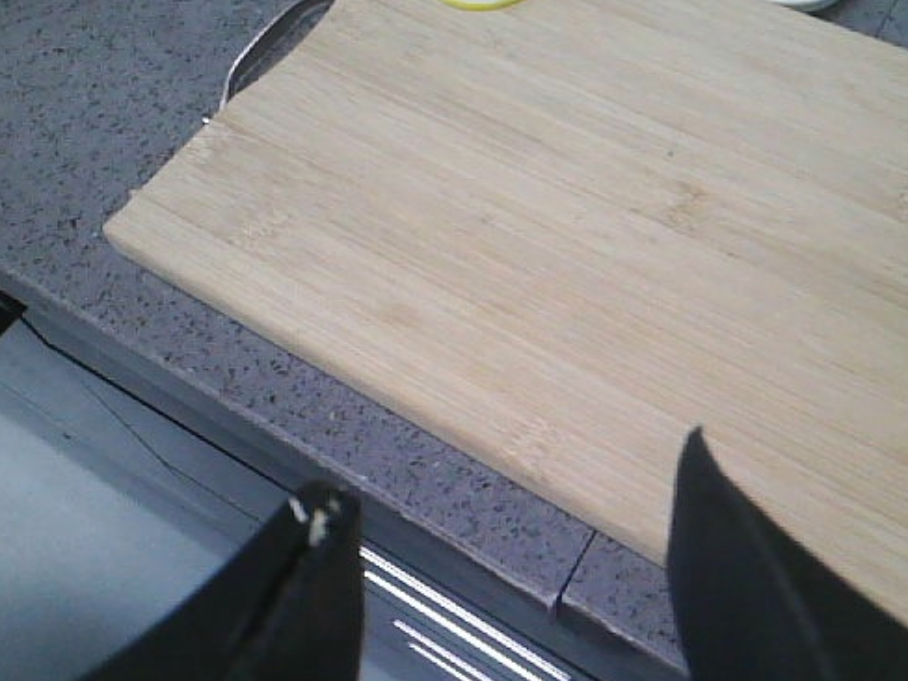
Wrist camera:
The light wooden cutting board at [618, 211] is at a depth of 345 millimeters.
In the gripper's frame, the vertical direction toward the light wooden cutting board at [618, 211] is down.
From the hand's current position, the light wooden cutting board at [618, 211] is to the right.
